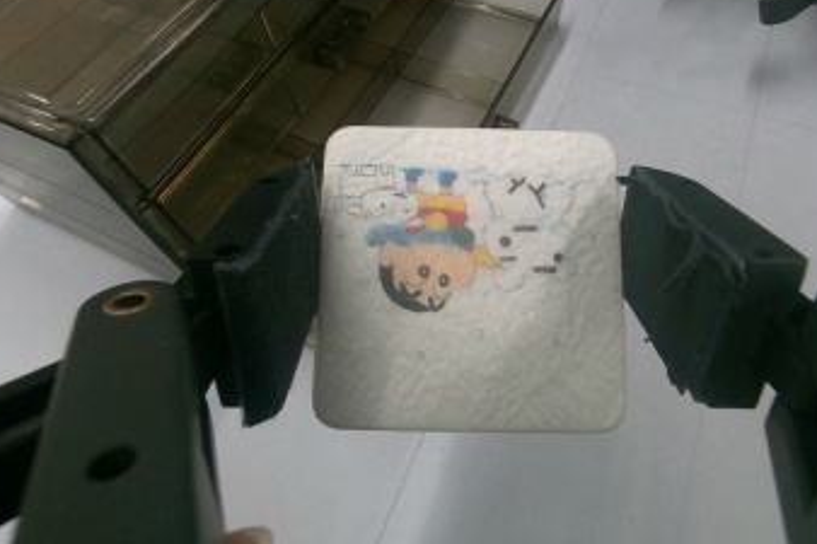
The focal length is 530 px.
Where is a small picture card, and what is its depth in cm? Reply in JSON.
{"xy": [472, 310], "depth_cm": 8.7}
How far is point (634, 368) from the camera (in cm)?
20.3
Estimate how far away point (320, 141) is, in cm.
24.1
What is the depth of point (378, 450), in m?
0.192
